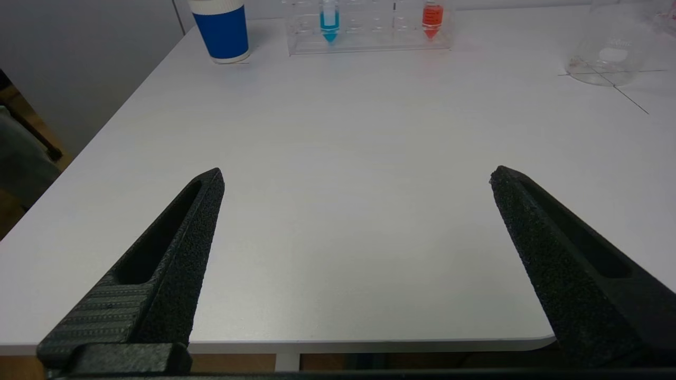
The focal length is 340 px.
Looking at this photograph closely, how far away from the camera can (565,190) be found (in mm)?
285

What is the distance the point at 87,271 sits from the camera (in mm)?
254

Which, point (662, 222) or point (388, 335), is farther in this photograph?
point (662, 222)

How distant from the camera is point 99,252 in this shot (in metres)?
0.266

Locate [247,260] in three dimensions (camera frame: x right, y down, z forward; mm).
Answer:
(-64, 55, 253)

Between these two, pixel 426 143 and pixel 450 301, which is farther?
pixel 426 143

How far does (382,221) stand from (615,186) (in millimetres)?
203

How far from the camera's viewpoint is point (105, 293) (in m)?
0.071

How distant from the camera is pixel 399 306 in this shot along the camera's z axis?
22.1 centimetres

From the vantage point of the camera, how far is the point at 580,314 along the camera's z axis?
75 mm

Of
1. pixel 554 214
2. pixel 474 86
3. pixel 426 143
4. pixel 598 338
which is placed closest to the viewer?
pixel 598 338

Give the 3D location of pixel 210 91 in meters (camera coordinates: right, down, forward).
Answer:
(-0.160, -0.125, 0.439)

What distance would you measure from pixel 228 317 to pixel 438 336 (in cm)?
13.3

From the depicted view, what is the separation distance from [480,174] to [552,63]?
0.262 meters

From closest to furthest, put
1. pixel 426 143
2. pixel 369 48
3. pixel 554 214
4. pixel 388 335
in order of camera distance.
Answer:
1. pixel 554 214
2. pixel 388 335
3. pixel 426 143
4. pixel 369 48

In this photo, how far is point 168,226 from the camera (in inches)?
3.58

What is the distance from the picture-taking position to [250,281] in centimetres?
24.0

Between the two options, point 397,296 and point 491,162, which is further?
point 491,162

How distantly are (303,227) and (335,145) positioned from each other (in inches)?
4.16

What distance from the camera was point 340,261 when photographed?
0.247 metres

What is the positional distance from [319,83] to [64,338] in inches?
16.25

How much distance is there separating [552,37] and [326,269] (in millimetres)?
514

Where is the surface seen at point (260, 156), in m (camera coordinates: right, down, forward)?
(-0.073, -0.031, 0.339)
